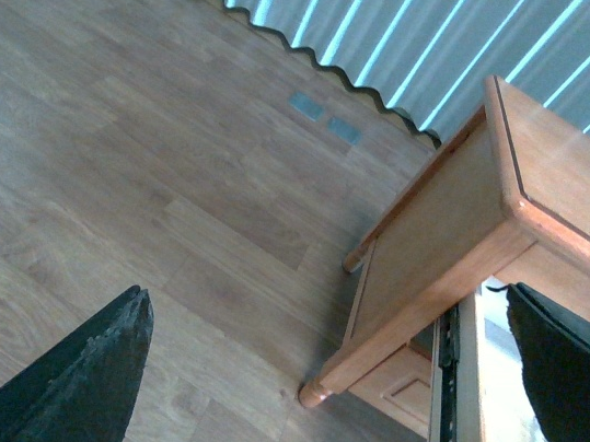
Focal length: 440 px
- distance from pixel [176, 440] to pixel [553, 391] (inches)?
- Approximately 24.8 in
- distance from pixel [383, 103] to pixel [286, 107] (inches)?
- Approximately 22.3 in
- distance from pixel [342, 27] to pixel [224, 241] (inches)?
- Approximately 45.0 in
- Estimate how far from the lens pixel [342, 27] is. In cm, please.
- Approximately 167.4 cm
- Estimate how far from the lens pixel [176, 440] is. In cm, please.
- Approximately 61.0 cm
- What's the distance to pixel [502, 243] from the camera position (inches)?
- Approximately 17.2 in
